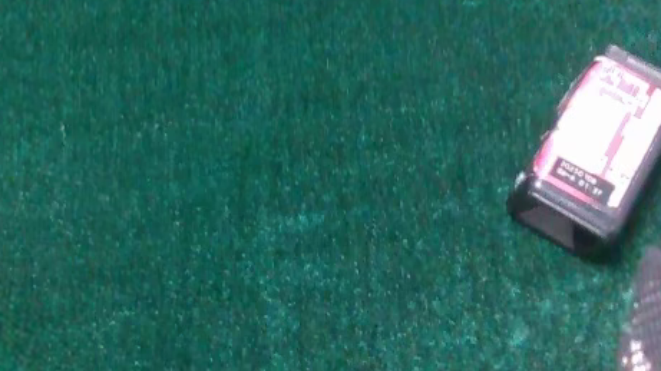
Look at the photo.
Q: Let me know the length of the small silver box at x=600, y=149. Measure in inches.
A: About 3.4 in.
Q: distance from camera to the small silver box at x=600, y=149, in inches?
A: About 14.2 in.
